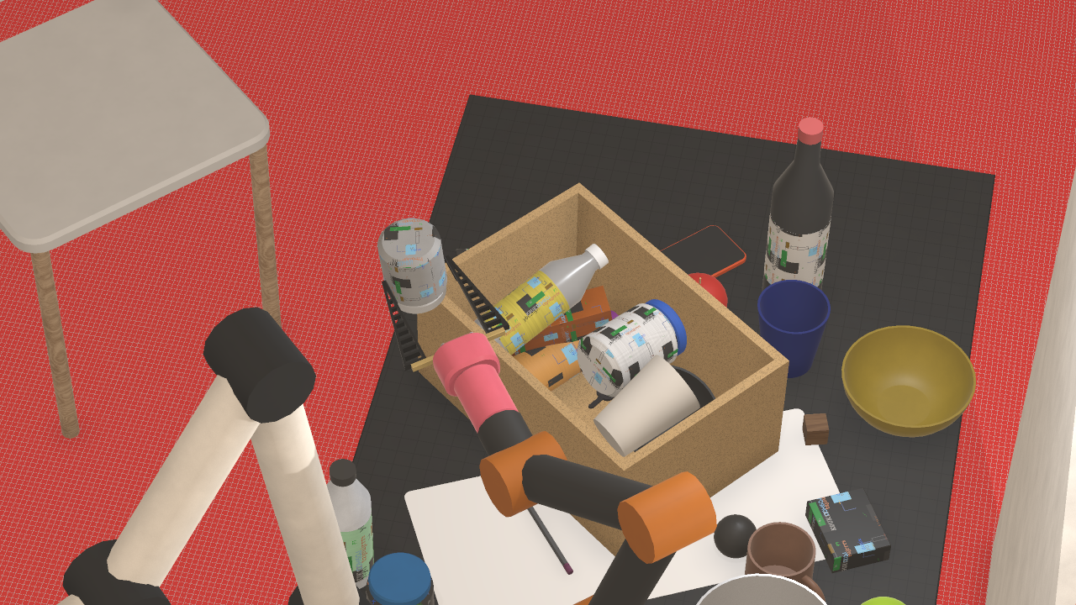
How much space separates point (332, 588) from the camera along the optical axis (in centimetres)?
300.0

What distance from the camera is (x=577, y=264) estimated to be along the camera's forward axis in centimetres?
345.5

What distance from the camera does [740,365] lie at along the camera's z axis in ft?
11.29

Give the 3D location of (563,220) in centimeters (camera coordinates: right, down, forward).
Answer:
(3.2, -10.2, 356.3)

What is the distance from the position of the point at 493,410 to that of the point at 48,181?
1393 mm

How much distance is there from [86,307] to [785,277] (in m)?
1.54

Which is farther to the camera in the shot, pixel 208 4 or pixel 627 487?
pixel 208 4

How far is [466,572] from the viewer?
336.5 centimetres

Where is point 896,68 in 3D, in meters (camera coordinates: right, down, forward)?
(0.644, -0.421, 5.125)

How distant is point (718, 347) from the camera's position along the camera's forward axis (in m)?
3.46

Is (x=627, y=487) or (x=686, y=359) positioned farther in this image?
(x=686, y=359)

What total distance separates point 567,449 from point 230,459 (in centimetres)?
70.1

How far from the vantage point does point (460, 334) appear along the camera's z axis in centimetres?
342.1

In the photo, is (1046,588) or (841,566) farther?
(841,566)

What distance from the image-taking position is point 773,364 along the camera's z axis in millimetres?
3364

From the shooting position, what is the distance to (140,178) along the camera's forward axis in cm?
427.6

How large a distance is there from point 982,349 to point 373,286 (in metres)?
1.01
